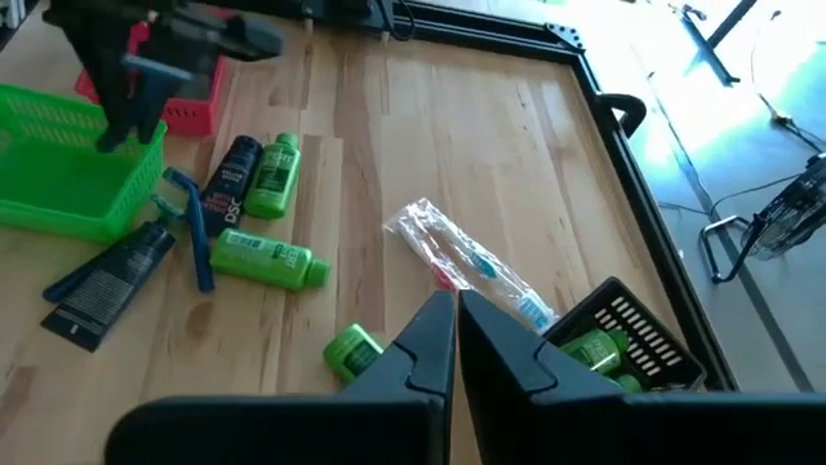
Question: If you cut the photo vertically between the dark tube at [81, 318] and the green bottle at [253, 257], would the green bottle at [253, 257] be on the left-hand piece?
Answer: no

Question: If the photo were cut along a vertical line running between the green bottle at [253, 257] and the dark tube, which piece would hold the green bottle at [253, 257], the left or right one?
Answer: right

